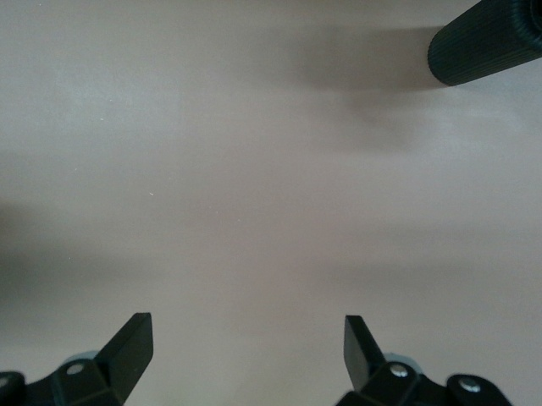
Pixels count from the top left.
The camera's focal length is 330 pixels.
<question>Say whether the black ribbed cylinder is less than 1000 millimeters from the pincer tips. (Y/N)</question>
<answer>Y</answer>
